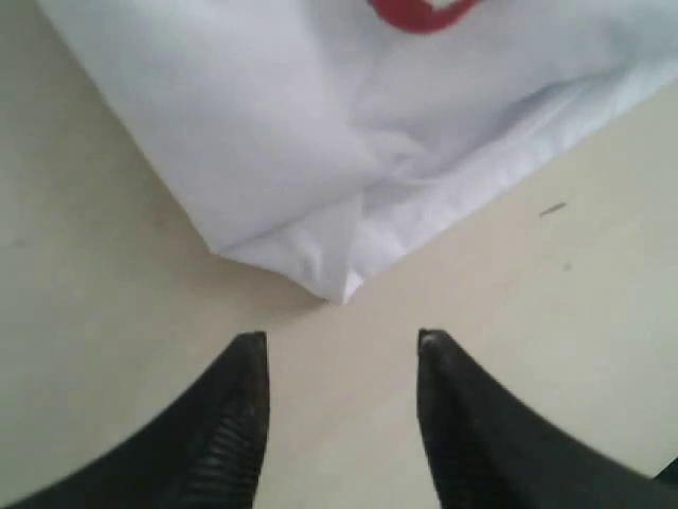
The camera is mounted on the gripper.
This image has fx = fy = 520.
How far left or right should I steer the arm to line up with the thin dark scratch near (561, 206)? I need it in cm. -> Right: 9.6 cm
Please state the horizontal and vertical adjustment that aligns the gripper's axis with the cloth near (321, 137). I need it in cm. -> Left: 0.6 cm; up: 4.5 cm
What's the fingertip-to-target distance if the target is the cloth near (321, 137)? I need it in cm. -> 6.6 cm
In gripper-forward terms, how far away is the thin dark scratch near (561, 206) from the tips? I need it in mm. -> 117 mm
